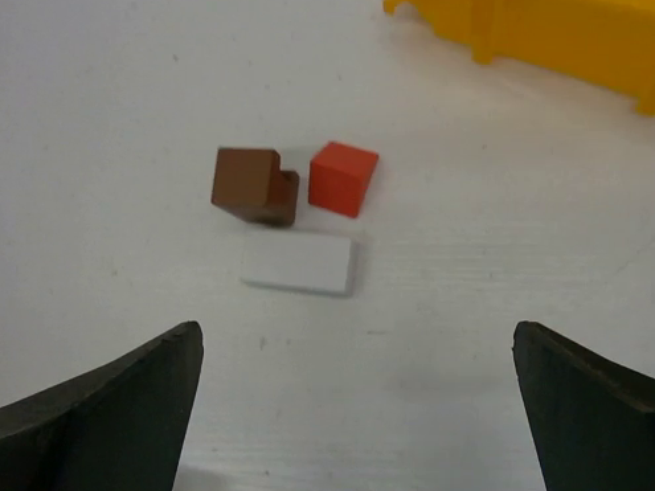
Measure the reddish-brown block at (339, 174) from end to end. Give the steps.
True span ≈ 3.6 cm
Edges: (329, 210), (349, 145)
Span in the image = √((349 - 329)² + (210 - 145)²) = 68 px
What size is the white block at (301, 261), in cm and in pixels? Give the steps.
True span ≈ 6.1 cm
Edges: (244, 254), (353, 268)
Span in the image = √((353 - 244)² + (268 - 254)²) = 110 px
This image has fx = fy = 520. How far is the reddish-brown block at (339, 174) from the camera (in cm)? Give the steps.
Depth = focal length × true span / span in the image = 520 × 3.6 / 68 = 27.5 cm
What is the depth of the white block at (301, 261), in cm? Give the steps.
Depth = focal length × true span / span in the image = 520 × 6.1 / 110 = 28.8 cm
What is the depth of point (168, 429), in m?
0.123
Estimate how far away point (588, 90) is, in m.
0.267
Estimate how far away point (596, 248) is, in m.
0.257
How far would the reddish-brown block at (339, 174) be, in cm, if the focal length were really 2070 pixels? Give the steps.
Depth = focal length × true span / span in the image = 2070 × 3.6 / 68 = 109.6 cm
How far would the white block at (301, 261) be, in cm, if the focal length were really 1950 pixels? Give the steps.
Depth = focal length × true span / span in the image = 1950 × 6.1 / 110 = 108.1 cm
